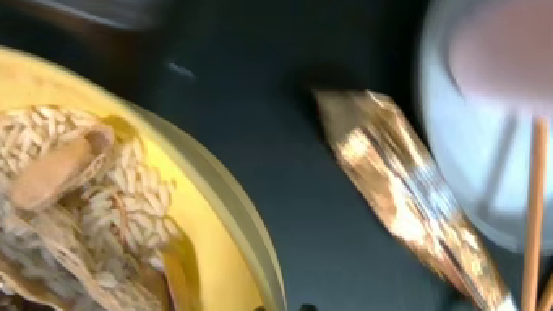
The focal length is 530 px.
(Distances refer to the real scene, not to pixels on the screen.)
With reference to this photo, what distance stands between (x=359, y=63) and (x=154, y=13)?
4.25 inches

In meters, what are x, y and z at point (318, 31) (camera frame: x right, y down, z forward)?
(0.021, -0.062, 0.262)

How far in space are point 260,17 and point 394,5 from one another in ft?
0.257

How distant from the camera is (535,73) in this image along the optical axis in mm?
223

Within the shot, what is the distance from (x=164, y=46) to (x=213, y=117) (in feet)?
0.127

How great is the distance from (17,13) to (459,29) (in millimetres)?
209

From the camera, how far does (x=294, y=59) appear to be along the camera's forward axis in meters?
0.258

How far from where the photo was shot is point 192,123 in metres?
0.239

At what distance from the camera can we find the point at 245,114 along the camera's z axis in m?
0.250

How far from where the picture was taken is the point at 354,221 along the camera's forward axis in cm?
27.7

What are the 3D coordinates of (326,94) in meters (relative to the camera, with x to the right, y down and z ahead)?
(0.024, -0.029, 0.252)

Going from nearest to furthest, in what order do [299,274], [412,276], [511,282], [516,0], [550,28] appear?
[550,28], [516,0], [299,274], [412,276], [511,282]

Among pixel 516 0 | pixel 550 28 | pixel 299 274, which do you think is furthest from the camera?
pixel 299 274

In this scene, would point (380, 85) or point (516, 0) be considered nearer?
point (516, 0)

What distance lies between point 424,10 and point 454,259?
134 millimetres

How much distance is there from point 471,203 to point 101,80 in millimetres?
211

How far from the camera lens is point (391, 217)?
0.863ft

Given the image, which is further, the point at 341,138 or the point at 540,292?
the point at 540,292

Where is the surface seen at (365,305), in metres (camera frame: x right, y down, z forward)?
(0.048, 0.080, 0.281)

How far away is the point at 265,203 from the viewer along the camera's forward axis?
256 millimetres

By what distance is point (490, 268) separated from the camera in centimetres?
26.8

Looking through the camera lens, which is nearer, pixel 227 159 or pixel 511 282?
pixel 227 159

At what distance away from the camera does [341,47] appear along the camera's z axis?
0.268 m
